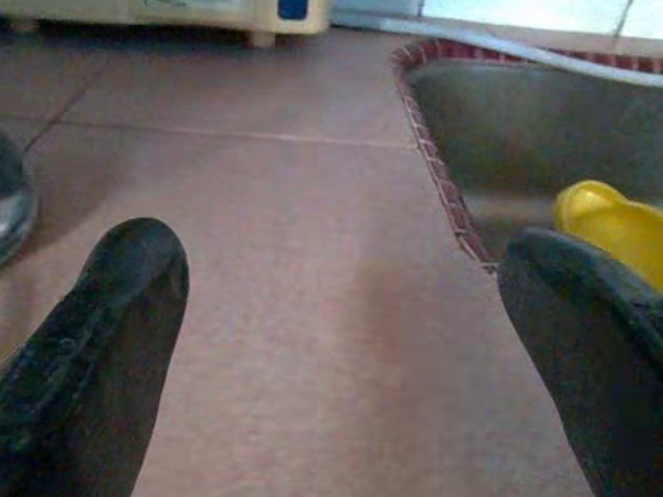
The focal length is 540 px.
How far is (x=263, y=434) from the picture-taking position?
13.1 centimetres

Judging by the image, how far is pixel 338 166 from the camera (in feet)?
0.796

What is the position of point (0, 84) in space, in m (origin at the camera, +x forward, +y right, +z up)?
(0.270, -0.173, 0.086)

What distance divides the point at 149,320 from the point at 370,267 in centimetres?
11.5

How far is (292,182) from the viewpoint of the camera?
0.227 m

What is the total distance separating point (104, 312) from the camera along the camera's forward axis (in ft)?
0.230

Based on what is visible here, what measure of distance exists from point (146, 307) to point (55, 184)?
15.6 centimetres

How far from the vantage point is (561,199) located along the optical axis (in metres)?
0.376

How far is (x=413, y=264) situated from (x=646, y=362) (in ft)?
0.411

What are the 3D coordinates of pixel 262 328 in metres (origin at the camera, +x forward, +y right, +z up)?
(0.159, -0.021, -0.024)

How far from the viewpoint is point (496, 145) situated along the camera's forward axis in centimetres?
45.8

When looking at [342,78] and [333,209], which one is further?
[342,78]

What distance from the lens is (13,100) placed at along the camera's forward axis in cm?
25.9

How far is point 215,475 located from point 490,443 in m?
0.068

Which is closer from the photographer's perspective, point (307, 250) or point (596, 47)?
point (307, 250)

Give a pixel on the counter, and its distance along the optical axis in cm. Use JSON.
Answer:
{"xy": [292, 253], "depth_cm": 18.8}

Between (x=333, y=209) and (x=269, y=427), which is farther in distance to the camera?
(x=333, y=209)

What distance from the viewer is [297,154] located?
0.812ft
